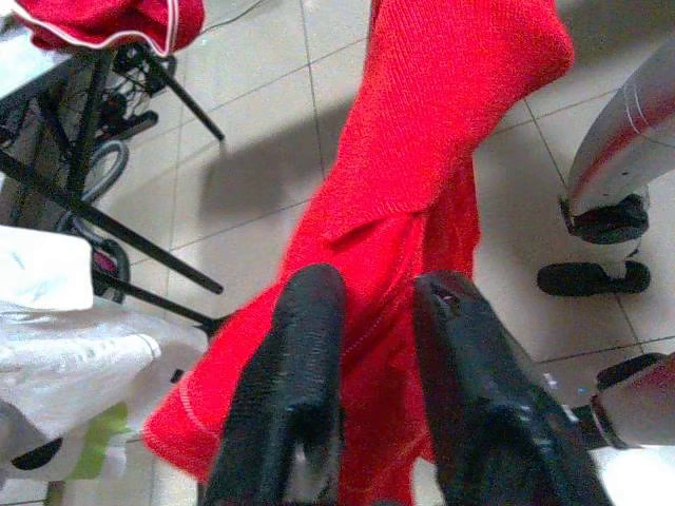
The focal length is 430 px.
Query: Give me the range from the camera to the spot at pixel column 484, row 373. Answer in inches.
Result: Approximately 2.4 inches.
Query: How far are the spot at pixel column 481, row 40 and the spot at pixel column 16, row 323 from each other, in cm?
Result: roughly 61.3 centimeters
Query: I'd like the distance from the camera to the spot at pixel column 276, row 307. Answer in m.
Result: Roughly 0.080 meters from the viewpoint.
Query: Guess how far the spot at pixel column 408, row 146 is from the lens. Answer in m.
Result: I'd say 0.113 meters.
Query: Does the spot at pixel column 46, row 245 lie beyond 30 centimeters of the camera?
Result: yep
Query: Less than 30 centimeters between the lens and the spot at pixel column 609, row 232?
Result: nope
